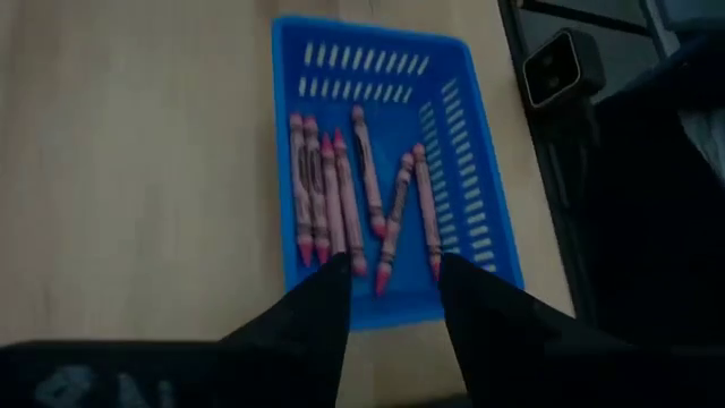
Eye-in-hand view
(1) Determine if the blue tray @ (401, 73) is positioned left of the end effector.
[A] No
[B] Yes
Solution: [A]
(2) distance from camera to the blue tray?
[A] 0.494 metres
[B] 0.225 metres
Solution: [B]
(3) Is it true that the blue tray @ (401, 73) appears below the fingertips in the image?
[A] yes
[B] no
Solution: [B]
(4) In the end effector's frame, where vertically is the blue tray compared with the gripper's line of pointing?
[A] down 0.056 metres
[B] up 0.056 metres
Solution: [B]
